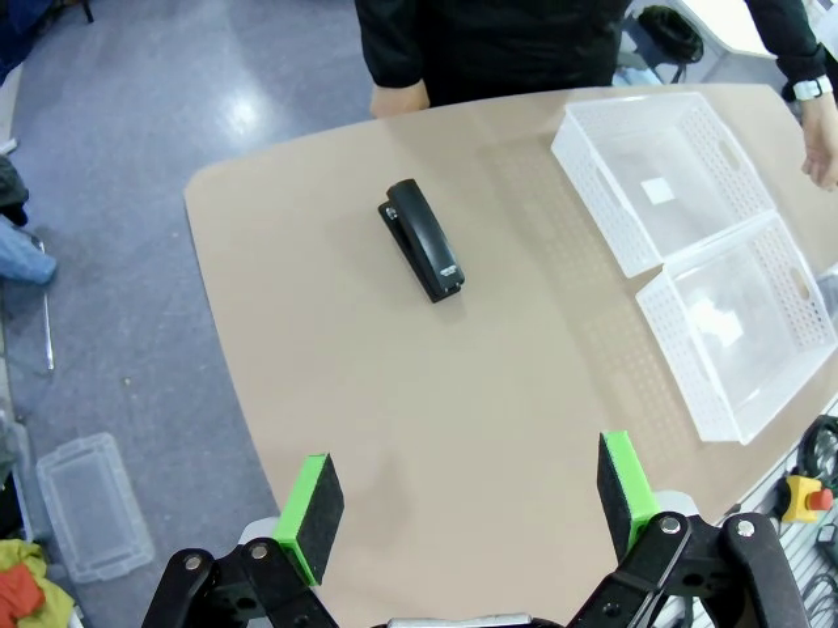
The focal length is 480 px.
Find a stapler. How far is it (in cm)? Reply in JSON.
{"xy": [423, 238], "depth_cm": 43.5}
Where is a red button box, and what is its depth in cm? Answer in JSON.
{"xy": [812, 499], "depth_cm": 55.6}
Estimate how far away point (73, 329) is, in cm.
124.0
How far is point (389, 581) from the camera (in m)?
0.382
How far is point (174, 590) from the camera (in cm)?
7.8
